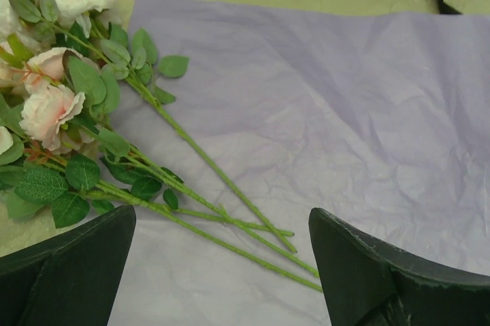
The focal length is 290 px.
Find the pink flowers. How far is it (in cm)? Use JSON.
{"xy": [46, 115], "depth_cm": 27.6}
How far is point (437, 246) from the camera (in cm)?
32.8
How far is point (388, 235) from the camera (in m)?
0.33
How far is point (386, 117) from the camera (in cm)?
36.8
